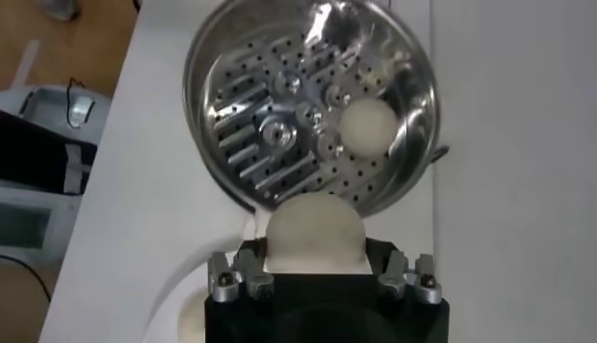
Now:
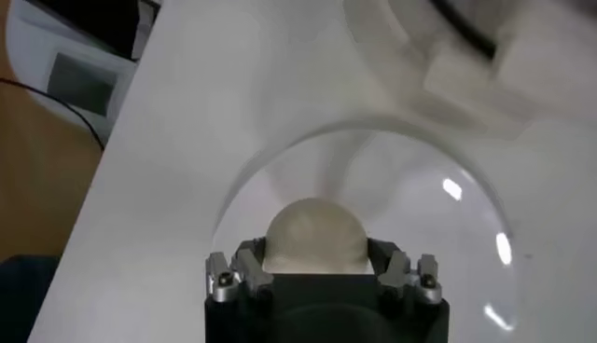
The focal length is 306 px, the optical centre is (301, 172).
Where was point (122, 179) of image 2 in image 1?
[65, 326]
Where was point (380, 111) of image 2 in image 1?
hidden
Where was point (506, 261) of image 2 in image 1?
hidden
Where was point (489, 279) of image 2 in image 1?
hidden
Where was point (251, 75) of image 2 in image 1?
[155, 227]
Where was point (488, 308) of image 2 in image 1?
out of view
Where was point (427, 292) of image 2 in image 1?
on the gripper
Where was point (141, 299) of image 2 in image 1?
out of view
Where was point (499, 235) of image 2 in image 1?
hidden
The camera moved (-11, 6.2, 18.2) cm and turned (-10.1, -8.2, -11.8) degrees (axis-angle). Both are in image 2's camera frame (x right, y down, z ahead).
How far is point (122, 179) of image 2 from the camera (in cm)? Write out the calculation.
In image 1: (65, 326)
Lens distortion: small
With the camera's turn undone = (65, 326) rotated by (10.1, 8.2, 11.8) degrees = (121, 214)
Disparity in y = 214 − 179 = 35 px
Pixels from centre = 214 − 172 = 42 px
Depth = (focal length × move down − pixels from centre × move ahead) / disparity = (306 × 6.2 − 42 × 18.2) / 35 = (1897.2 − 764.4) / 35 = 1132.8 / 35 = 32.4 cm
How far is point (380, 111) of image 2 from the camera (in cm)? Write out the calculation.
In image 1: hidden, so can't triangulate
Estimated depth ≈ 33.9 cm
